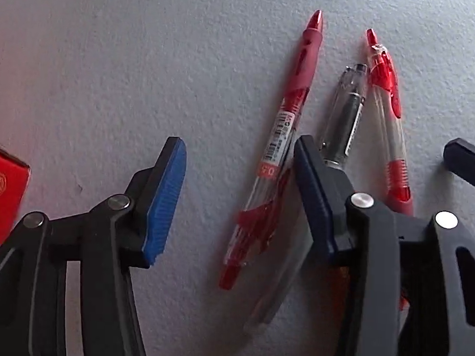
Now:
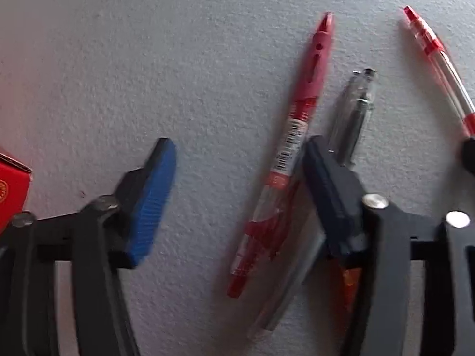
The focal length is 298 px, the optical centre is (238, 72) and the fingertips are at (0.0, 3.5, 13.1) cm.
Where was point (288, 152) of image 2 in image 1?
[277, 143]
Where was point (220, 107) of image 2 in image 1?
[214, 102]
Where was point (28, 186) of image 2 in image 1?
[26, 180]
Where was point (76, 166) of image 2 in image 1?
[72, 161]
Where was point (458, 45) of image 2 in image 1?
[450, 42]
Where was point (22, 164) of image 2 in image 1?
[20, 159]
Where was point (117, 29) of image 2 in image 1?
[114, 28]
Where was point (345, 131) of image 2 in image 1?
[337, 124]
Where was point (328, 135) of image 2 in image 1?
[320, 128]
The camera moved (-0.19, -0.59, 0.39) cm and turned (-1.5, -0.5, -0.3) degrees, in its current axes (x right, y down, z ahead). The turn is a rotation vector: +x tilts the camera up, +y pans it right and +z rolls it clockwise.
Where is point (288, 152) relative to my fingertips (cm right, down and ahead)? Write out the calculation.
In image 1: (277, 143)
Lens distortion: too large to triangulate
Depth by eye ≈ 12.4 cm
Right of the camera ≈ 2.2 cm
Down from the camera ≈ 3.5 cm
Offset = (right, down, depth) − fingertips = (2.2, 3.5, 12.4) − (0.0, 3.5, 13.1) = (2.2, 0.0, -0.7) cm
Between the fingers? maybe
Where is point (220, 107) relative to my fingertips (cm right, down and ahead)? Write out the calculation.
In image 1: (214, 102)
Lens distortion: small
Without the rotation = (214, 102) rotated by (1.5, 0.5, 0.3) degrees = (217, 94)
Parallax in y = 94 − 107 = -13 px
Pixels from centre = 94 − 72 = 22 px
Depth = (focal length × move down − pixels from centre × move ahead) ÷ parallax = (298 × (-0.59) − 22 × 0.39) ÷ (-13) = (-175.82 − 8.58) ÷ (-13) = -184.4 ÷ (-13) = 14.2 cm
Right of the camera = (x − centre x) × depth ÷ focal length = (220 − 238) × 14.2 ÷ 298 = -0.9 cm
Down from the camera = (y − centre y) × depth ÷ focal length = (107 − 72) × 14.2 ÷ 298 = 1.7 cm
Offset = (right, down, depth) − fingertips = (-0.9, 1.7, 14.2) − (0.0, 3.5, 13.1) = (-0.9, -1.8, 1.1) cm
Between the fingers? no
